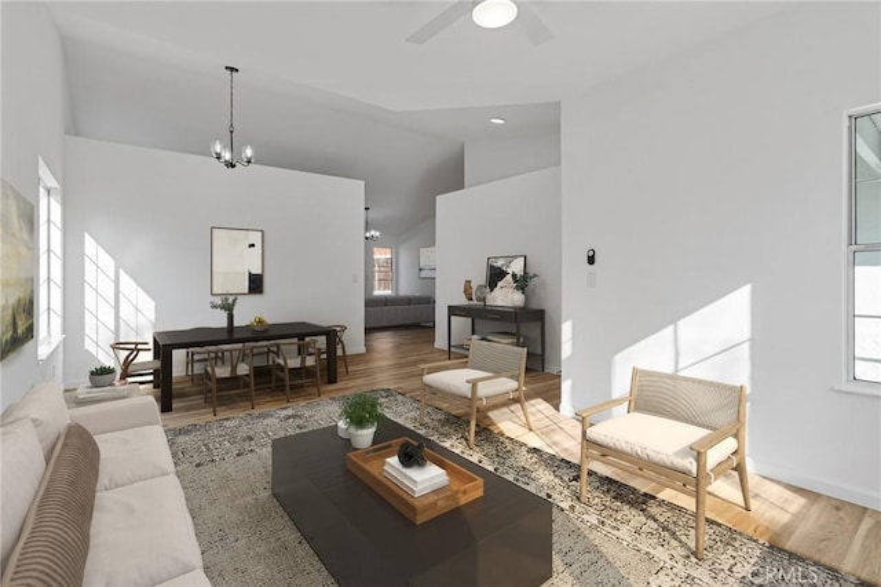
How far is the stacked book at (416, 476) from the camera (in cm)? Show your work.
Opposite edges: (383, 471), (449, 481)
True span: about 28.9 cm
Span in the image = sqrt((449 - 383)^2 + (481 - 471)^2) = 67 px
Focal length: about 440 px
Depth = focal length * true span / span in the image = 440 * 28.9 / 67 = 189.8 cm
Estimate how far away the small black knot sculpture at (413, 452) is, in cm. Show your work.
Opposite edges: (397, 454), (425, 454)
True span: about 12.9 cm
Span in the image = 425 - 397 = 28 px
Depth = focal length * true span / span in the image = 440 * 12.9 / 28 = 202.7 cm
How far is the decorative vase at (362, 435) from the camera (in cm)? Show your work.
Opposite edges: (347, 429), (376, 429)
True span: about 15.8 cm
Span in the image = 376 - 347 = 29 px
Depth = focal length * true span / span in the image = 440 * 15.8 / 29 = 239.7 cm
